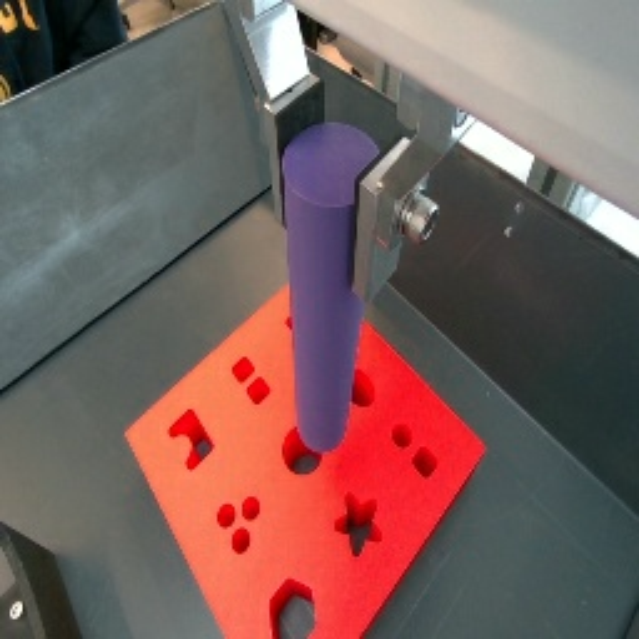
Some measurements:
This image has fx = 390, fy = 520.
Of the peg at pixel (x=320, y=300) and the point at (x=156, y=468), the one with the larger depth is the point at (x=156, y=468).
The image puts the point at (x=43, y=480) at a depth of 38.3 cm.
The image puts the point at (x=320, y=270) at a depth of 13.8 cm.
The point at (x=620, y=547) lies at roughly 33.5 cm from the camera.
